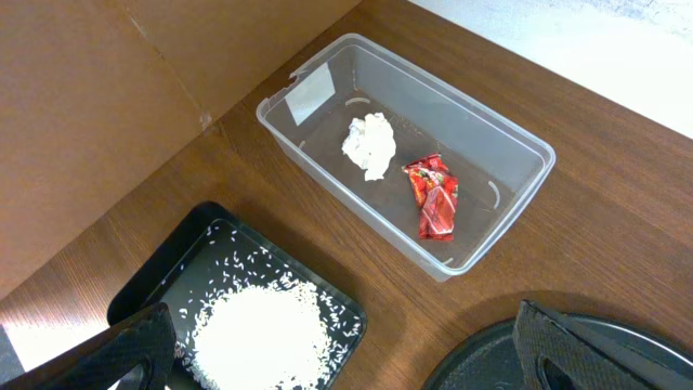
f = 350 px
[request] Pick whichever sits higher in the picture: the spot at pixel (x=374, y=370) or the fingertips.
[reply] In the picture, the fingertips appear higher than the spot at pixel (x=374, y=370).
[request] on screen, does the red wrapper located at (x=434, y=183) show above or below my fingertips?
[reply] The red wrapper located at (x=434, y=183) appears above the fingertips in the photo.
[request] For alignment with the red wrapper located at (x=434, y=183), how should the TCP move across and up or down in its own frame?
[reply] It's 10.7 centimeters to the right and 10.7 centimeters down in the gripper's frame.
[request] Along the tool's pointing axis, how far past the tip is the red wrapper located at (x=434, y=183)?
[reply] Approximately 33.1 centimeters.
